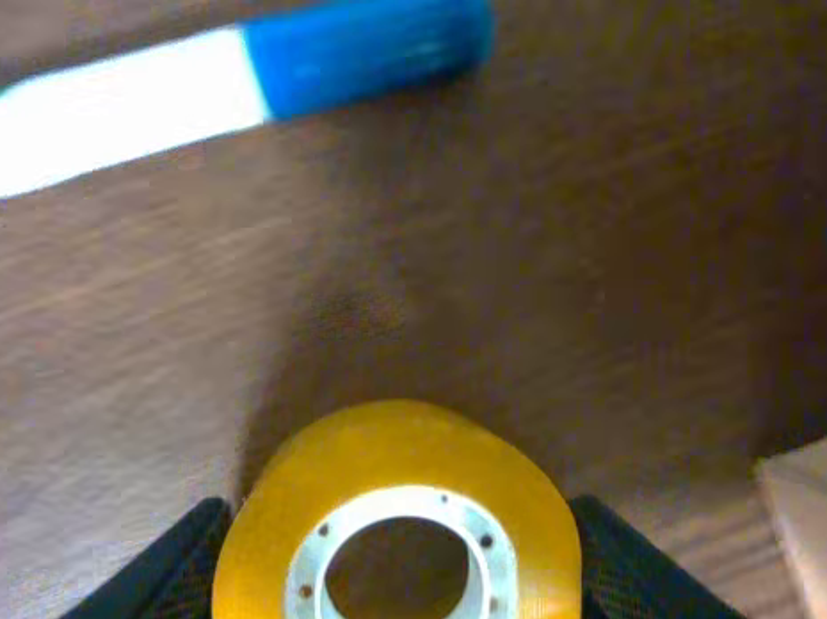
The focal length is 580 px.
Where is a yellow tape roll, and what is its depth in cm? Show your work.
Pixel: (392, 461)
Opposite edges: (235, 520), (573, 520)
Size in the image = 573 - 235 = 338 px
True size ≈ 5.0 cm
Distance from the camera = focal length · true size / size in the image = 580 · 5.0 / 338 = 8.6 cm
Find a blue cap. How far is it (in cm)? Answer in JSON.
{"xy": [347, 50], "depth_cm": 9.0}
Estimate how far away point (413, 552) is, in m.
0.105
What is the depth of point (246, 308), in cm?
10.3
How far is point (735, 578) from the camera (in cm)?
10.9
